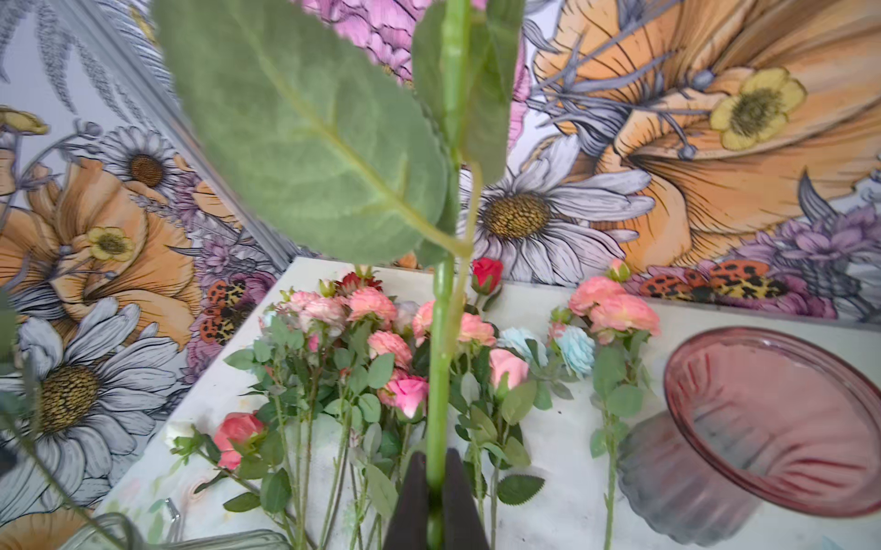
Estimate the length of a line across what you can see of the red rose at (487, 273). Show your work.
Actual span ≈ 6.0 cm
Edge pixels: (487, 257), (487, 294)
Span in pixels = 294 − 257 = 37 px
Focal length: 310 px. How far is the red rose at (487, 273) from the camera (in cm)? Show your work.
Depth = focal length × actual span / span in pixels = 310 × 6.0 / 37 = 50.3 cm
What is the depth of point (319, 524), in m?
0.406
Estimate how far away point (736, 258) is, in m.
0.387
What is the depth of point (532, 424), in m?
0.407
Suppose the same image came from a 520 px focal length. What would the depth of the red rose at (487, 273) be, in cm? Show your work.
Depth = focal length × actual span / span in pixels = 520 × 6.0 / 37 = 84.3 cm
